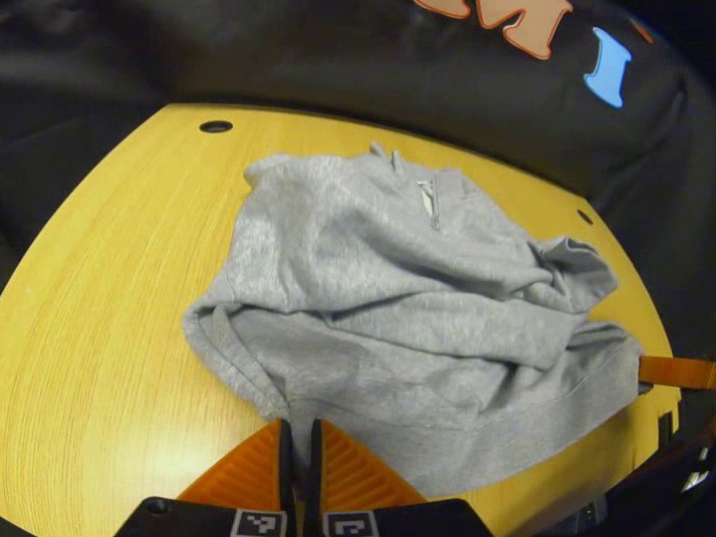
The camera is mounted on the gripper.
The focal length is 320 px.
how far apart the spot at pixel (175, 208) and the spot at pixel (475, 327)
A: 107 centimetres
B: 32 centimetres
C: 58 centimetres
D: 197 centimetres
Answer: B
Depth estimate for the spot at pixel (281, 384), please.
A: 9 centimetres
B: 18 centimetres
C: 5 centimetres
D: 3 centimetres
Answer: B
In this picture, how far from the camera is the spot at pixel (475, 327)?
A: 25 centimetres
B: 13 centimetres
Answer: A
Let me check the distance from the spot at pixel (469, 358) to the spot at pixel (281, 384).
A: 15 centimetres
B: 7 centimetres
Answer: A
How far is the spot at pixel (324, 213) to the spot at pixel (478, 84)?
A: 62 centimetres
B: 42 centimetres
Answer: B
